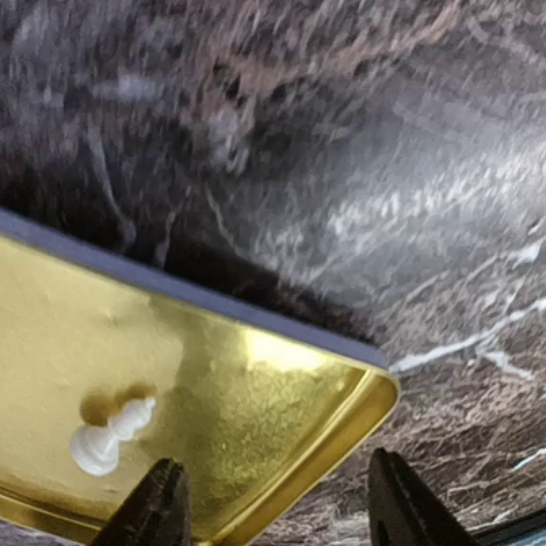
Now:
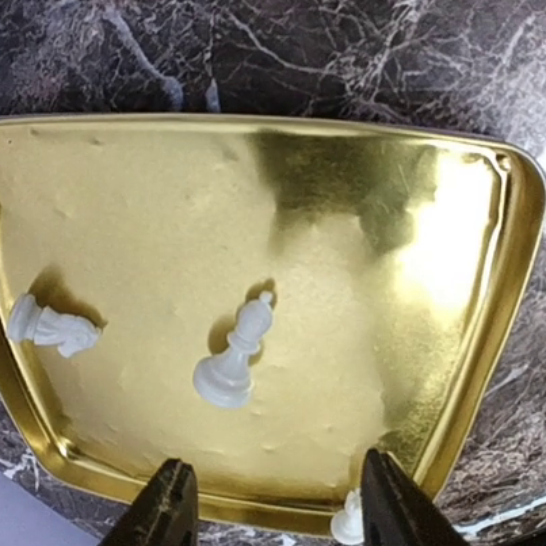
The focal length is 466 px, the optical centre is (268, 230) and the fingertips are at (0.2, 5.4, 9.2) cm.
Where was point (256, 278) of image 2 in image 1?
[144, 382]
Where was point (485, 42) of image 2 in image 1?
[402, 281]
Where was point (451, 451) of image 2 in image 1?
[265, 519]
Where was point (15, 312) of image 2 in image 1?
out of view
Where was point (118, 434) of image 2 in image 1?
out of view
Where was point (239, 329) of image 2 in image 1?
[120, 419]
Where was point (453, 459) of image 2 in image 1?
[266, 524]
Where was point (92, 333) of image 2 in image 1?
out of view
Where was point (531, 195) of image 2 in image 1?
[385, 391]
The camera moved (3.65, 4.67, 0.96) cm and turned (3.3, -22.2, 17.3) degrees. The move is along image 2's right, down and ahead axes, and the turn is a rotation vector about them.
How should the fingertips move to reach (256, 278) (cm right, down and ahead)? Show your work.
In image 1: (144, 382)
Lens distortion: too large to triangulate
Depth ≈ 13.2 cm
Right of the camera = (x − centre x) × depth ÷ focal length = (256 − 268) × 13.2 ÷ 466 = -0.3 cm
Down from the camera = (y − centre y) × depth ÷ focal length = (278 − 230) × 13.2 ÷ 466 = 1.4 cm
Offset = (right, down, depth) − fingertips = (-0.3, 1.4, 13.2) − (0.2, 5.4, 9.2) = (-0.5, -4.0, 4.0) cm
Between the fingers? no
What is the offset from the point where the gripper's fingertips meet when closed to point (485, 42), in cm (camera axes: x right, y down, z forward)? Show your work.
In image 1: (402, 281)
Lens distortion: too large to triangulate
Depth ≈ 9.5 cm
Right of the camera ≈ 5.1 cm
Down from the camera ≈ -4.4 cm
Offset = (right, down, depth) − fingertips = (5.1, -4.4, 9.5) − (0.2, 5.4, 9.2) = (4.9, -9.8, 0.3) cm
Between the fingers? no
